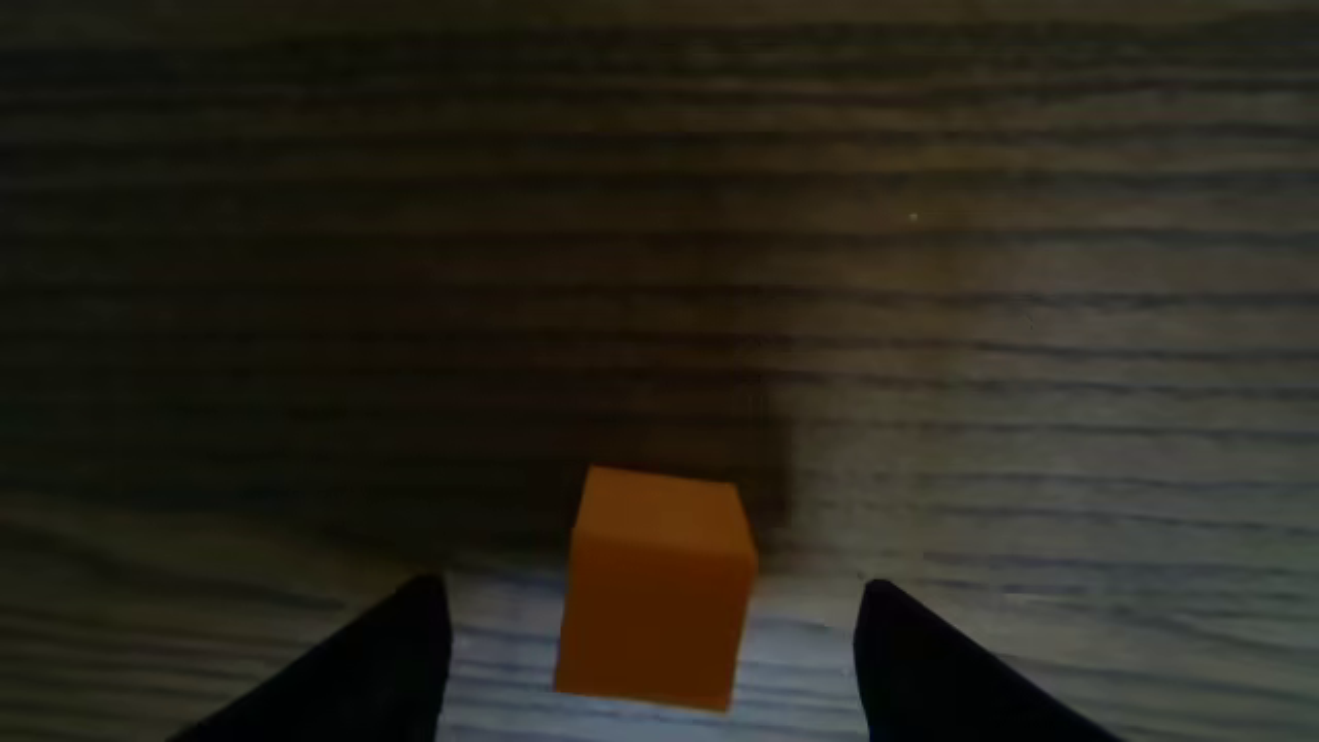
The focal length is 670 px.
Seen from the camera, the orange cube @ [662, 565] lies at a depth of 9.3 centimetres.
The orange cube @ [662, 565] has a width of 2.5 centimetres.
